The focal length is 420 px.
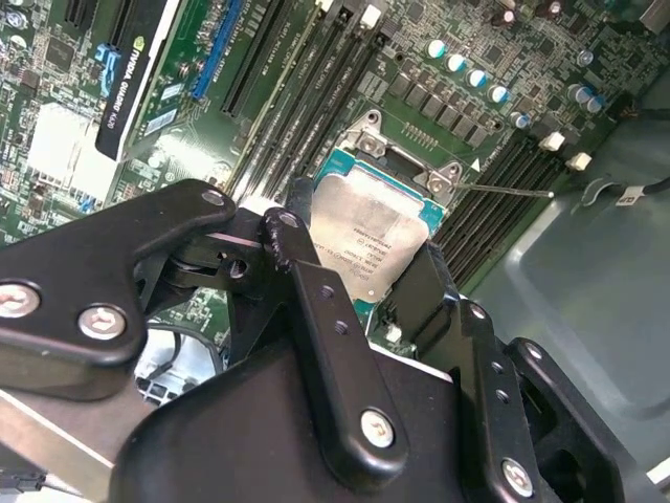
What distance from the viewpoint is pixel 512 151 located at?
0.764 ft

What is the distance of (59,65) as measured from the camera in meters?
0.212

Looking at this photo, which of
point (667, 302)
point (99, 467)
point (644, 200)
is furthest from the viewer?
point (644, 200)

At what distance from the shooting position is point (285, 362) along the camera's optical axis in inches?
2.89

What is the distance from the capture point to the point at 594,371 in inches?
7.01

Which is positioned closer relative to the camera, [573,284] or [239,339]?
[239,339]

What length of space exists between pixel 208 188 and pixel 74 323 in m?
0.056

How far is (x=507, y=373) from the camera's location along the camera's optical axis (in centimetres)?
9.6

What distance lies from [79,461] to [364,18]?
0.197m

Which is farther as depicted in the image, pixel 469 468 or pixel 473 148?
pixel 473 148

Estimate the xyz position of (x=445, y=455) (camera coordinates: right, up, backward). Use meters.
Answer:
(0.020, -0.036, -0.073)

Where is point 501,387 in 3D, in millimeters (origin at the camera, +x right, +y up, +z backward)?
(36, -30, -89)

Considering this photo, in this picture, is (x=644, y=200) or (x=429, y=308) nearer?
(x=429, y=308)

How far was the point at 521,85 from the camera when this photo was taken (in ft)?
0.721

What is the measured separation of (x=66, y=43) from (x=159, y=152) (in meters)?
0.067

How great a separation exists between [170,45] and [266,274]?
0.327 ft

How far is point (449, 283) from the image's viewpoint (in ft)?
0.429

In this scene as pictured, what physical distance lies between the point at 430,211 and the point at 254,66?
0.429ft

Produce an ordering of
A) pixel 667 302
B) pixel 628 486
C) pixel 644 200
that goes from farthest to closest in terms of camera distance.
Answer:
1. pixel 644 200
2. pixel 667 302
3. pixel 628 486

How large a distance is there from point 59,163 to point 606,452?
26.7cm

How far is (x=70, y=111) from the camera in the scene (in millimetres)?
219

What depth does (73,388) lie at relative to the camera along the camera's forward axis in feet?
0.185

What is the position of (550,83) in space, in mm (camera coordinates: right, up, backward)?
(116, 89, -219)
